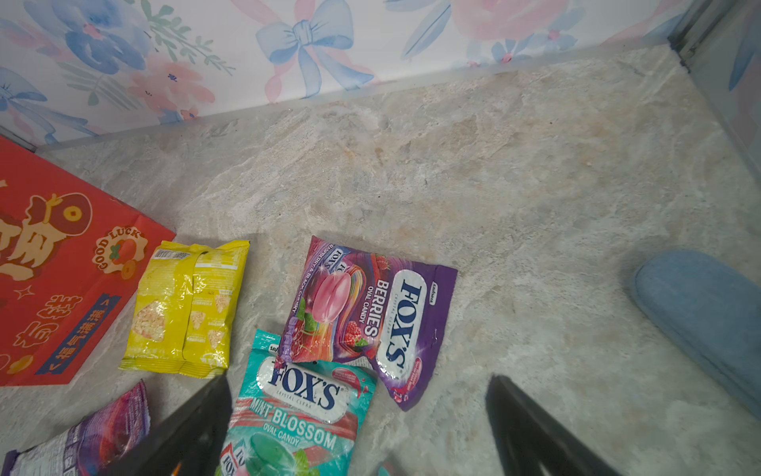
1. To slide the yellow packet near (x=220, y=265) to the nearest side edge of the photo, which way should it move, left or right?
A: left B: right
A
2. If arms enter from the left and right edges of the photo and the nearer arm always does the grasp, should the right arm take the yellow packet near (x=220, y=265)?
A: no B: yes
A
